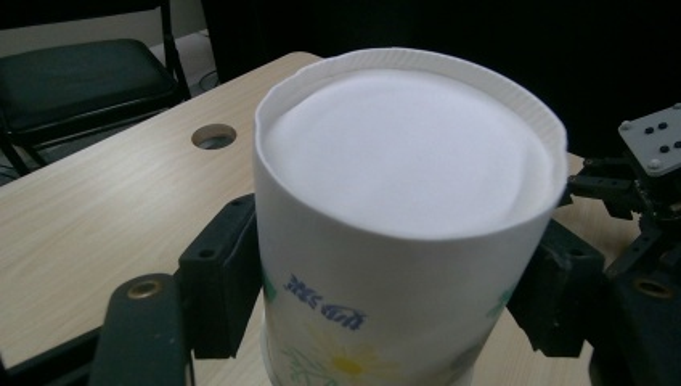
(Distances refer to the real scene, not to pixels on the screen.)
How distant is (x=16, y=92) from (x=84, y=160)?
2.385ft

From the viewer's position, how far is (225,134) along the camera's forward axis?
0.404m

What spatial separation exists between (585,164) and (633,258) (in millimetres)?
107

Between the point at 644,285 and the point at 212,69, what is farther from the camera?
the point at 212,69

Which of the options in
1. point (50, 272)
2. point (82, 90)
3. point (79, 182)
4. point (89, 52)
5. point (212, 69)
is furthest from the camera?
point (212, 69)

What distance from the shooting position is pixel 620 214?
0.995 feet

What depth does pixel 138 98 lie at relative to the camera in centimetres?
87.8

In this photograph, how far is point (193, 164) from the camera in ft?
1.180

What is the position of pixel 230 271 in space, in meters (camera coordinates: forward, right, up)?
(0.072, -0.023, -0.016)

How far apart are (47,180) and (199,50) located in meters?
1.527

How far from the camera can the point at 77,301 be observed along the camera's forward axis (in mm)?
250

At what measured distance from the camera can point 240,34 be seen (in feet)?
4.274

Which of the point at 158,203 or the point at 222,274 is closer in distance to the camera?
the point at 222,274

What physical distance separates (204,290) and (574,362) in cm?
28.1

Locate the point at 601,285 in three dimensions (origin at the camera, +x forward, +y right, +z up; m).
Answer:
(0.068, 0.051, -0.018)

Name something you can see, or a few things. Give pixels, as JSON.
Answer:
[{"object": "cup", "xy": [402, 161]}]

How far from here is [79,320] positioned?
9.45 inches

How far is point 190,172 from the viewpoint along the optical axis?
13.80 inches
